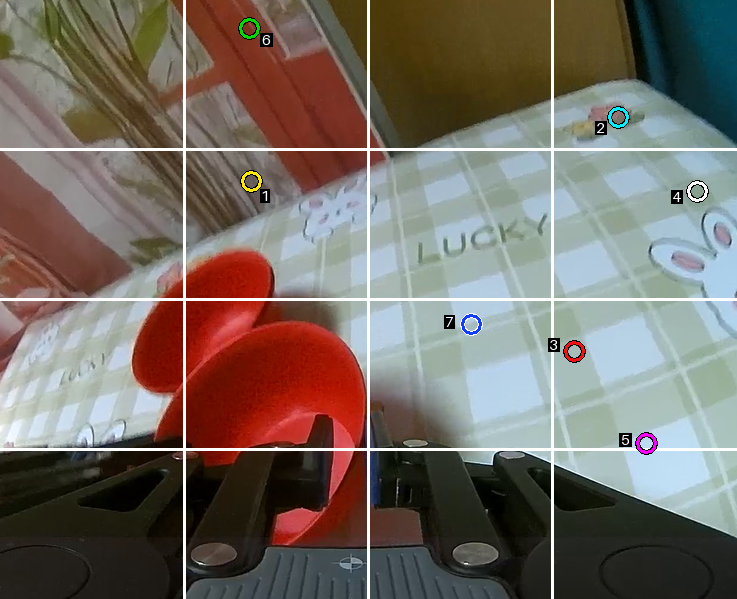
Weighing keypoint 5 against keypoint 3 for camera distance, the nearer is keypoint 5.
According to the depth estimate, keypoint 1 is 19 inches from the camera.
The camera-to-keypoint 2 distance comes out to 13 inches.
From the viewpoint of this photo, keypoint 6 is 14 inches away.
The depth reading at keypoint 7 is 10 inches.
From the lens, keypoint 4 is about 9 inches away.
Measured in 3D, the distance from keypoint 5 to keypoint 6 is 18 inches.
